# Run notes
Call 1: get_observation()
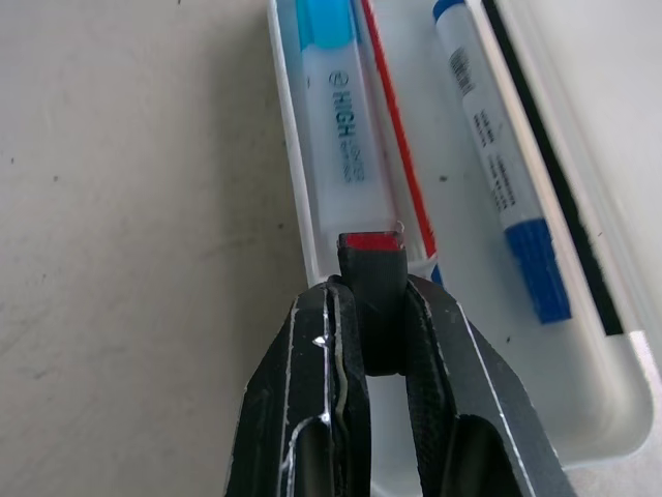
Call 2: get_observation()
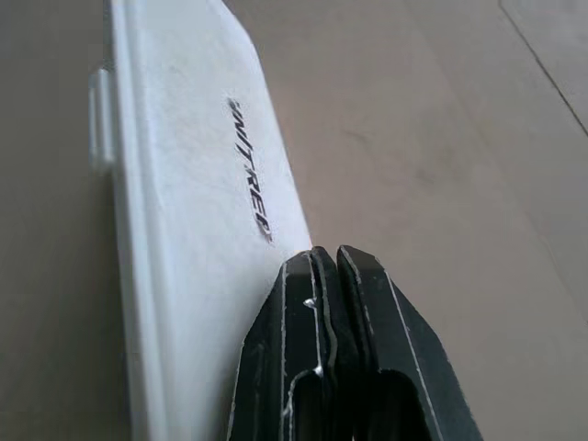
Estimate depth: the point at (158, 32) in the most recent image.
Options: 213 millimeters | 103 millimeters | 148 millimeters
103 millimeters
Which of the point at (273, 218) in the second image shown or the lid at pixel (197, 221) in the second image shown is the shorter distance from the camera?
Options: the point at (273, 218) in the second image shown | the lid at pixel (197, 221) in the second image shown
the lid at pixel (197, 221) in the second image shown
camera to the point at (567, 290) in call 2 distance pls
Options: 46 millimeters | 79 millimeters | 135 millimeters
135 millimeters
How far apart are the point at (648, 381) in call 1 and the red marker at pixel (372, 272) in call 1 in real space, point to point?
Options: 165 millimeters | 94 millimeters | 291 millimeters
94 millimeters
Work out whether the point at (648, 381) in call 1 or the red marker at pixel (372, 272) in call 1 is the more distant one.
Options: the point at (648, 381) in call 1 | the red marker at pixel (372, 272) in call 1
the point at (648, 381) in call 1
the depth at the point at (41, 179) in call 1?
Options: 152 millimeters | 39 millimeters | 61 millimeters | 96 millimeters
152 millimeters
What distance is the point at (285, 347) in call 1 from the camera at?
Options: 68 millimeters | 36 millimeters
68 millimeters
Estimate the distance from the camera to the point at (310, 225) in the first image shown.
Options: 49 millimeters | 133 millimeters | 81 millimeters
133 millimeters
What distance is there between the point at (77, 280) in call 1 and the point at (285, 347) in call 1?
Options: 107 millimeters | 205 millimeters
107 millimeters
